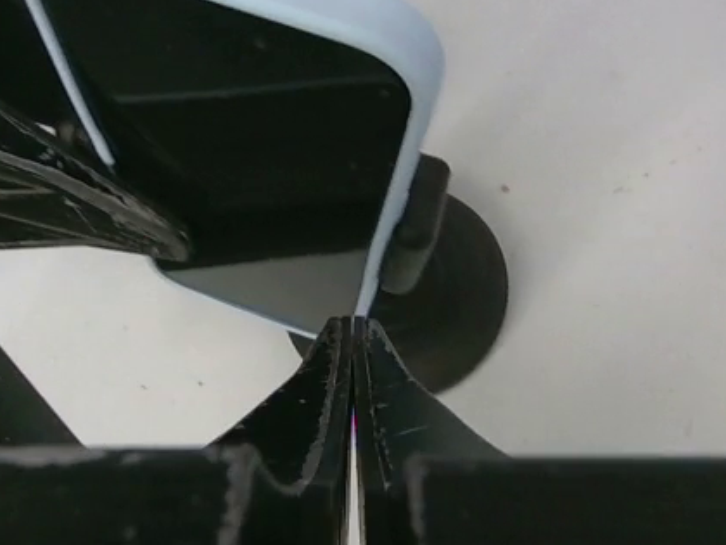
What margin of depth does the surface at [121, 288] have over the surface at [56, 192], in m? Answer in JSON. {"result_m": 0.211}
Compute the depth of the surface at [324, 210] in camera coordinates. (Unit: m) Answer in JSON. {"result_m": 0.160}
How far is the surface at [152, 416] from the surface at [254, 194], in m? Answer in JSON. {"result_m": 0.062}
Which has more distance from the camera: the surface at [152, 416] or the surface at [254, 194]? Answer in JSON. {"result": "surface at [254, 194]"}
